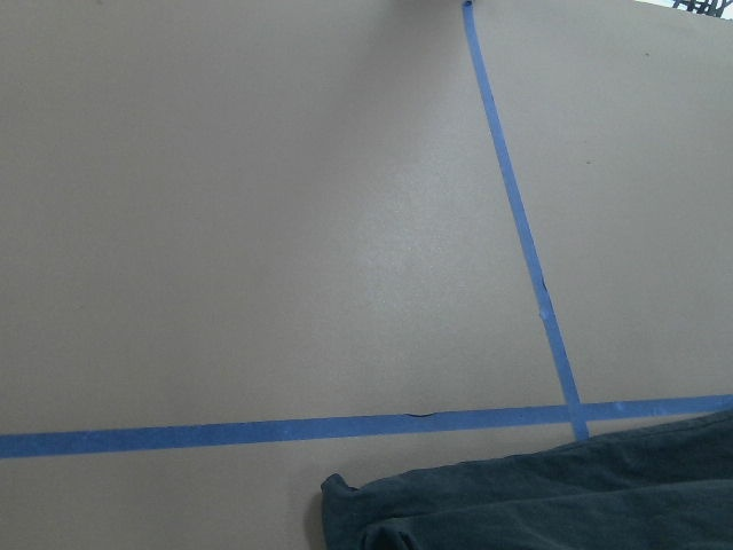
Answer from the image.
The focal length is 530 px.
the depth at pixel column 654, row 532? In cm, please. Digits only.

27.3

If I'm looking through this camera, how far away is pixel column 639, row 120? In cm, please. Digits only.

44.8

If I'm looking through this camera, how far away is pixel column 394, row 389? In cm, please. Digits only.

28.8

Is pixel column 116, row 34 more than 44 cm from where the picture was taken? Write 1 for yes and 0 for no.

0

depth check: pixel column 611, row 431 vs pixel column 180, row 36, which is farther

pixel column 180, row 36

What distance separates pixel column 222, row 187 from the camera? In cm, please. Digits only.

31.5

